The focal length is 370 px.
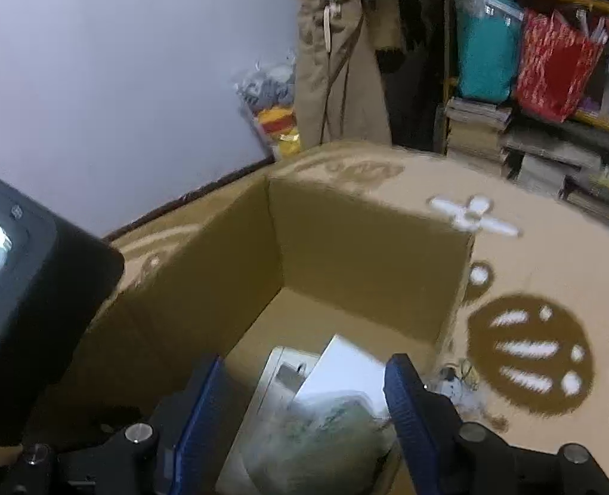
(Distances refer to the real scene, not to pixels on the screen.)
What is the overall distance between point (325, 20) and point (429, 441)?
1.093 metres

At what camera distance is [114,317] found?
0.162m

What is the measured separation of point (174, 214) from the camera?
472 mm

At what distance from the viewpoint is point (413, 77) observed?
109.5 centimetres

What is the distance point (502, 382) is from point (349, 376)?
0.121 meters

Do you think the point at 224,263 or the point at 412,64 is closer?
the point at 224,263

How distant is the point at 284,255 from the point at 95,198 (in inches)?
39.23

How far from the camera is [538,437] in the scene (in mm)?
184

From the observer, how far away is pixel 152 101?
102.1 cm

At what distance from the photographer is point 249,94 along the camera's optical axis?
109.6 cm

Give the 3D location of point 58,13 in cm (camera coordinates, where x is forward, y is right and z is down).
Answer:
(70.2, -68.6, -67.1)

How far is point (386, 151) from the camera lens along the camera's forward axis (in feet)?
1.878

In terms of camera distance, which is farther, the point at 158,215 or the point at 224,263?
the point at 158,215

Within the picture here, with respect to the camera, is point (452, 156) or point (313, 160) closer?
point (313, 160)

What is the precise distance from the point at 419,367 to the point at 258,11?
1.260 meters

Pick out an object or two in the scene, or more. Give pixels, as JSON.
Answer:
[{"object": "green case", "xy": [324, 449]}]

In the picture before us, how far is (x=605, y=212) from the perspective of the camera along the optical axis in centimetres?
80.1

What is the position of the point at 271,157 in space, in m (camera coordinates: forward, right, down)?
(1.399, -0.127, -0.348)
